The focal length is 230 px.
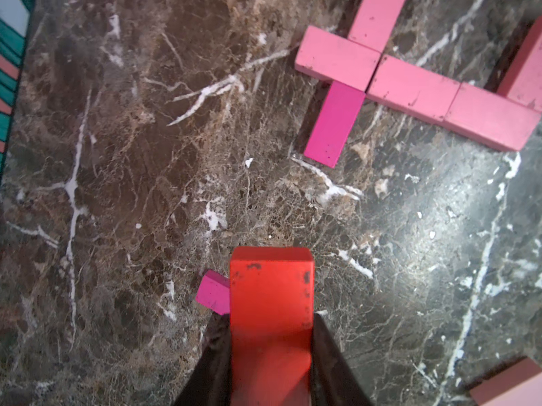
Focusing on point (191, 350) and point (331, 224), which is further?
point (191, 350)

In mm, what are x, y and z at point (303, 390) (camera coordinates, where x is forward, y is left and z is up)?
(85, -12, -64)

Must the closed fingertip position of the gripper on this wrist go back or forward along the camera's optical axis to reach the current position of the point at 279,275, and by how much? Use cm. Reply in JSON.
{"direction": "back", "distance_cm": 1.7}

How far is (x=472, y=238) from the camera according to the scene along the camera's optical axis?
7.75 inches

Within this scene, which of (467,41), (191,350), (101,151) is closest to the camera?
(467,41)

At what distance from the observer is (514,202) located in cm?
18.8

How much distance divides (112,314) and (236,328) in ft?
0.865

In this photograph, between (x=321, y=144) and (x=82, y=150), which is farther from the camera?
(x=82, y=150)

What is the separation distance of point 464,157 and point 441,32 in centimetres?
9.6

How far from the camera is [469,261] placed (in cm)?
20.0

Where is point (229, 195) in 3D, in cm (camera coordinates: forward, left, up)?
(22.3, 4.1, 0.7)

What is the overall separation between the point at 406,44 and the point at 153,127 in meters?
0.235

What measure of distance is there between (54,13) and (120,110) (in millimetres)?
109

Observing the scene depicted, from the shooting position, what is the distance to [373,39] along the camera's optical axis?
0.559 ft

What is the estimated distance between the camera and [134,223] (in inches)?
9.59

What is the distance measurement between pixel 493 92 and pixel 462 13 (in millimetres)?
62

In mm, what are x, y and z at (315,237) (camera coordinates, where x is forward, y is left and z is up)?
(217, -42, -30)

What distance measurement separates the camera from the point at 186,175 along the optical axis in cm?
22.6

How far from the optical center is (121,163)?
235mm

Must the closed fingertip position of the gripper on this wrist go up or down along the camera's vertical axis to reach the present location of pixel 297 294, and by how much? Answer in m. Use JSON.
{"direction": "up", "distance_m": 0.018}

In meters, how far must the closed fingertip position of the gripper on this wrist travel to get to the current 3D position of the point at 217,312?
0.152

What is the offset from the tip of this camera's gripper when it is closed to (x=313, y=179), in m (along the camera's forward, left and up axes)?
(0.112, -0.038, 0.069)

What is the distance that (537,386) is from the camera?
0.194 meters

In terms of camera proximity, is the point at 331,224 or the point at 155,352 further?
the point at 155,352

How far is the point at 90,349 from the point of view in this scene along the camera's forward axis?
11.02 inches

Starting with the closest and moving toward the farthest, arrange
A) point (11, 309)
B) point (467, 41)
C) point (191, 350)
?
point (467, 41) < point (191, 350) < point (11, 309)

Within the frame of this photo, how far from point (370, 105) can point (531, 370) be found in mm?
255
